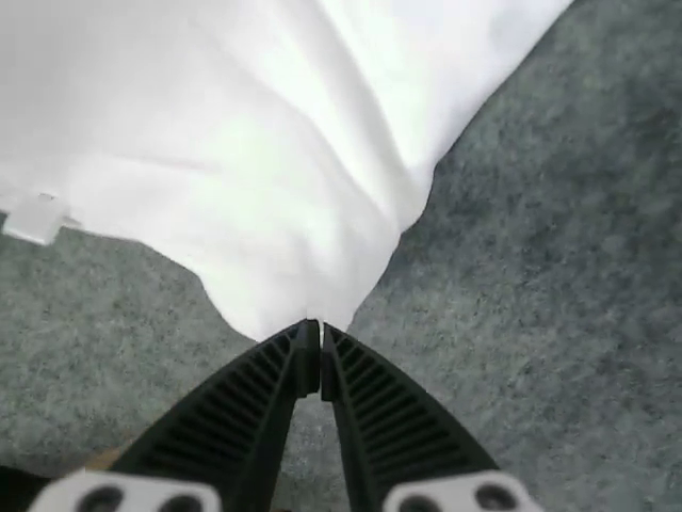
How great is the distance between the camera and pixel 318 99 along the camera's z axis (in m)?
0.15

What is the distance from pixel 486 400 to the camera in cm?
20.0

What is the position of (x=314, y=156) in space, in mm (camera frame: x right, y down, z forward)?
(-12, -32, 152)

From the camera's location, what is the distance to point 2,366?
0.19 meters

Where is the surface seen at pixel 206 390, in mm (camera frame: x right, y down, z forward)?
(-30, 28, 99)

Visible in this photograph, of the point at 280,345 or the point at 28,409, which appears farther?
the point at 28,409

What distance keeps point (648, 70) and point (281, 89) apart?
0.11m

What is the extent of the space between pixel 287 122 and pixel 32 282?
0.12 metres

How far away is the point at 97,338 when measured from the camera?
190mm

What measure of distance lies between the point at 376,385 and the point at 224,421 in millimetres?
32

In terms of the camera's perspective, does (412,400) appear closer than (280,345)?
Yes

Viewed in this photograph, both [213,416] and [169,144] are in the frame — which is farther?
[169,144]

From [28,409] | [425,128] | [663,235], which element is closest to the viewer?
[425,128]

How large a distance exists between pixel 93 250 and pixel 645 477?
25.5 cm

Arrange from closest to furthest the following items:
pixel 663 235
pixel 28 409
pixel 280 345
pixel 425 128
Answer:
pixel 280 345
pixel 425 128
pixel 663 235
pixel 28 409

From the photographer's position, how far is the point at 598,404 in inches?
7.96

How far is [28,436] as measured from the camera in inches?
8.03

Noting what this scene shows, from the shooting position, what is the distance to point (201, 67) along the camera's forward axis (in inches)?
5.87

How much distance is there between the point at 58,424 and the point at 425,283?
0.17 meters

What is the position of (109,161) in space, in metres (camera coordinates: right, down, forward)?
(-0.077, -0.030, 0.153)

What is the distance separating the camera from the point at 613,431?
20.8 cm

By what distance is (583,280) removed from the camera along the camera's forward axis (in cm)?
18.0

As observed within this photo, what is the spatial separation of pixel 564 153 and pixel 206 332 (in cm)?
14.5
